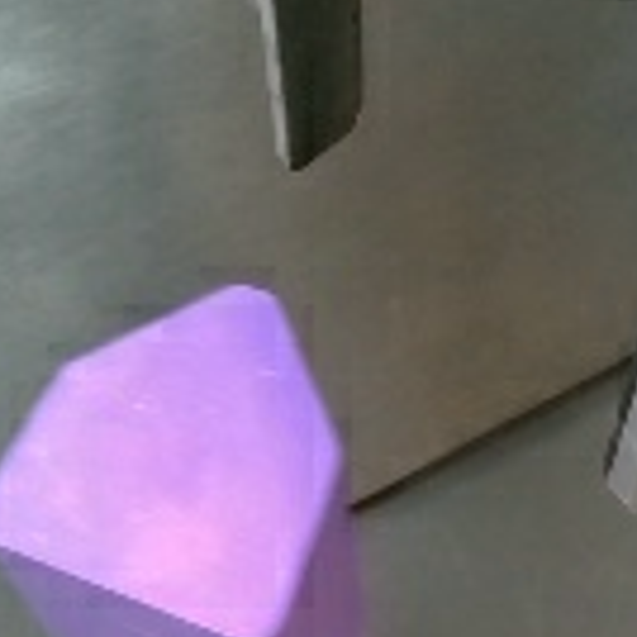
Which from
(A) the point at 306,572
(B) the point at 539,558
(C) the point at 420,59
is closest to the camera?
(A) the point at 306,572

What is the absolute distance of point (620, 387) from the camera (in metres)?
0.302

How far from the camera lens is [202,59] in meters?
0.275

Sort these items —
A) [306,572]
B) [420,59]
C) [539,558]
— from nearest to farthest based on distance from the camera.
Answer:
[306,572], [539,558], [420,59]

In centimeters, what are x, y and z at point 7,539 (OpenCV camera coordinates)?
(-4.6, 2.5, 11.6)

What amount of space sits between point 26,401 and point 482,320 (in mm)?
166

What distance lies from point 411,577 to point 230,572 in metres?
0.175

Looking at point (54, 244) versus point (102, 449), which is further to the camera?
point (54, 244)

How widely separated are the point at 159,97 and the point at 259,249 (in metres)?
0.051

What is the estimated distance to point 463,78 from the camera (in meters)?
0.288

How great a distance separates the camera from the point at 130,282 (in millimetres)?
271

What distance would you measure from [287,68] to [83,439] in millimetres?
67

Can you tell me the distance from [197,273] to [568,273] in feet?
0.474

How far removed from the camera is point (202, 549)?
110mm

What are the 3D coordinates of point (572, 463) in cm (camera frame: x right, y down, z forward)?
(10.1, 4.3, 28.5)

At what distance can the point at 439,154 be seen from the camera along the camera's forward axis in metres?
0.287

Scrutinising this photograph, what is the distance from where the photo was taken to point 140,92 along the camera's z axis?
0.272 meters

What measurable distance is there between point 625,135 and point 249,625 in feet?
0.831

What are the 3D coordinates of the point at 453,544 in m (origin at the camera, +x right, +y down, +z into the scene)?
(0.051, 0.064, 0.274)

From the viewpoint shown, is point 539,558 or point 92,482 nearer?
point 92,482

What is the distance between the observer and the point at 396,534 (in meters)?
0.280

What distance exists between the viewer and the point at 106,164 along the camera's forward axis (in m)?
0.270

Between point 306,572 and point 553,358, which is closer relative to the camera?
point 306,572
